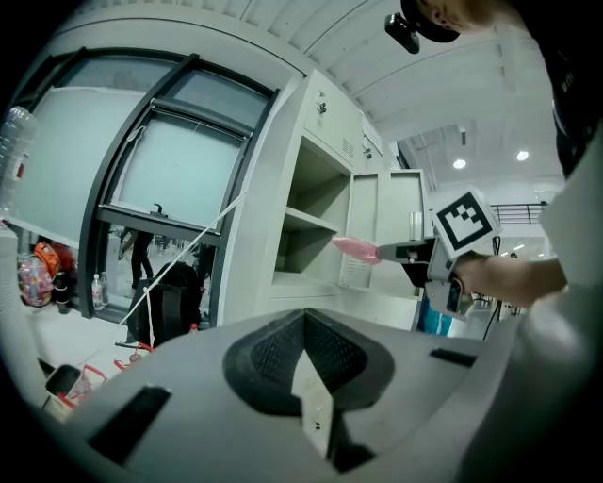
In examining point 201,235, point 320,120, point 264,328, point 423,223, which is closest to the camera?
point 264,328

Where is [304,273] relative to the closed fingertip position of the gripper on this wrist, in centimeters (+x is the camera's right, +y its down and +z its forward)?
(0.3, 9.5, 52.6)

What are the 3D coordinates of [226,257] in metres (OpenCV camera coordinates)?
(-0.477, 0.104, 0.830)

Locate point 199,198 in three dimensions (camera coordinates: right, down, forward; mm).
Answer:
(-681, -277, 800)

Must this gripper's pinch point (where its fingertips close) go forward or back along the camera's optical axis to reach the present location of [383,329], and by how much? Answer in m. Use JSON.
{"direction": "back", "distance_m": 0.040}

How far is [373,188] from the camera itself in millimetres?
455

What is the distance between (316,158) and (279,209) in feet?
0.91

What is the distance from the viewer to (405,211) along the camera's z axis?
0.39 metres

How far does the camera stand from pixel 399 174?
413 mm

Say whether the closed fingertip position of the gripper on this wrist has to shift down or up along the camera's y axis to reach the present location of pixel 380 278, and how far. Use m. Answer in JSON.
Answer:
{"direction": "down", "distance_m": 0.062}

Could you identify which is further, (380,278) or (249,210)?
(249,210)

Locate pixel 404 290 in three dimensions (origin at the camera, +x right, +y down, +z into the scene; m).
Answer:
(0.299, 0.145, 0.351)

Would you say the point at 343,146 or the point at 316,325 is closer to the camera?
the point at 316,325

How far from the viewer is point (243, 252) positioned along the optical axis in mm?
443

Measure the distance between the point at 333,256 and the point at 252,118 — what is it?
1349 millimetres

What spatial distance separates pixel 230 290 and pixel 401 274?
0.60 metres

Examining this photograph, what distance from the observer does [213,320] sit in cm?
79.8

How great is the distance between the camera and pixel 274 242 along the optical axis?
1.031ft

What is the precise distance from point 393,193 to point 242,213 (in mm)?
598

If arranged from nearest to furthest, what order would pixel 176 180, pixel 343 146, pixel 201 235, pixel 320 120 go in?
pixel 320 120 → pixel 343 146 → pixel 201 235 → pixel 176 180

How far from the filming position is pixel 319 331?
0.09m

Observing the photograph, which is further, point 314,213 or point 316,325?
point 314,213

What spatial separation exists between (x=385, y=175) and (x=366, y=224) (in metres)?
0.19

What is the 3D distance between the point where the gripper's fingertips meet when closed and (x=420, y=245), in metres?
0.17

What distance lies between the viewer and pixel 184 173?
2.393 feet

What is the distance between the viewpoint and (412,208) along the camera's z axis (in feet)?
1.24

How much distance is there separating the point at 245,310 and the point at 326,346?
321mm
